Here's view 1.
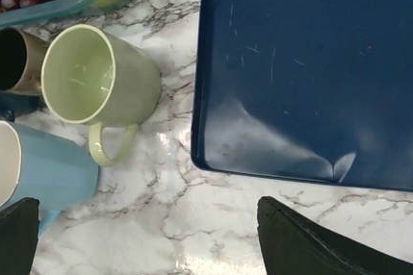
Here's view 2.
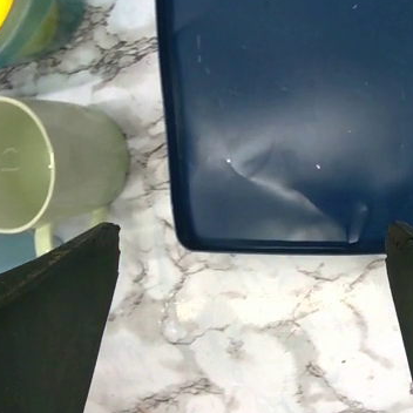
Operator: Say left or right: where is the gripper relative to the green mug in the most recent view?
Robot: right
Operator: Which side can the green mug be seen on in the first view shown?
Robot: left
